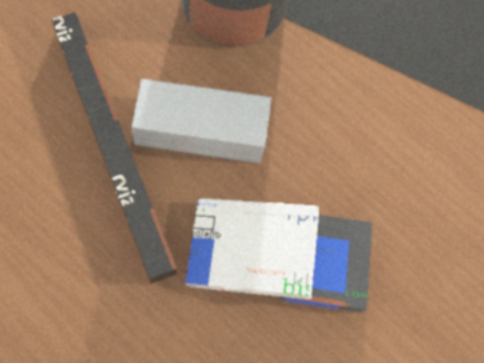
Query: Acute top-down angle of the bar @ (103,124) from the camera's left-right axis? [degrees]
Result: 67
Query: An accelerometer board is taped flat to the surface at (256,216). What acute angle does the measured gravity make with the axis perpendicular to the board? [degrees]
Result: 14
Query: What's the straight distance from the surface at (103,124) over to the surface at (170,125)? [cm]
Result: 4
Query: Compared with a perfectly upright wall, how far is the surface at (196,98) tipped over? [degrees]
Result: 90
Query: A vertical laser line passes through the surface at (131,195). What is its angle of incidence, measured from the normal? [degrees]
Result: 0
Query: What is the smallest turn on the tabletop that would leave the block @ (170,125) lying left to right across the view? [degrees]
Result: 7
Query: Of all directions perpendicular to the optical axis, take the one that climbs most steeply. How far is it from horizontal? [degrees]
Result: 20
